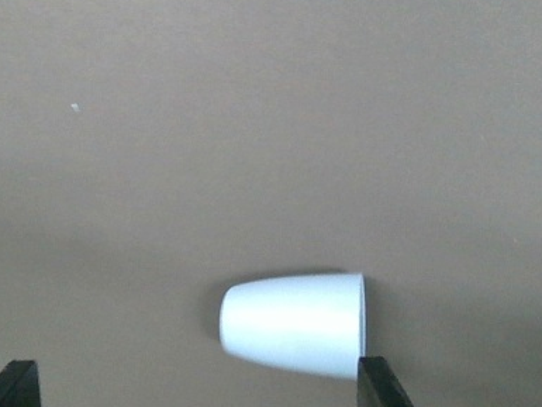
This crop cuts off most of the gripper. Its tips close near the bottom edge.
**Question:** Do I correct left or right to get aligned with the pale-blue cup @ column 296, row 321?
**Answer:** right

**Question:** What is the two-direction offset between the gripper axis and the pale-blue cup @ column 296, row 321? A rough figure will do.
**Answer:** right 5 cm, then down 6 cm

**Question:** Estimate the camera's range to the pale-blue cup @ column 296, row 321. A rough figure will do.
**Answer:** 40 cm

